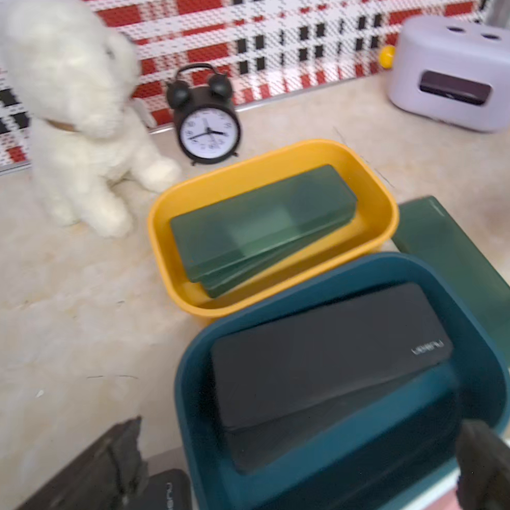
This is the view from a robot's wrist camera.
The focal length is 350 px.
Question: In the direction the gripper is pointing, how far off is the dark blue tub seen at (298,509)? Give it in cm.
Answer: Approximately 9.0 cm.

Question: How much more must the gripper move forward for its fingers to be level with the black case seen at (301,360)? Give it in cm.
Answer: Approximately 14.8 cm.

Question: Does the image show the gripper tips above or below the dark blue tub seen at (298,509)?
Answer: Above.

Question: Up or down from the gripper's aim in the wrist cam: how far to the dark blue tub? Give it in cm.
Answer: Down: 20.3 cm.

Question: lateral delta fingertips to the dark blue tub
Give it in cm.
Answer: Right: 0.2 cm.

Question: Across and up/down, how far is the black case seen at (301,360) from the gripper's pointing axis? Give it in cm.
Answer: Right: 0.6 cm, down: 11.7 cm.

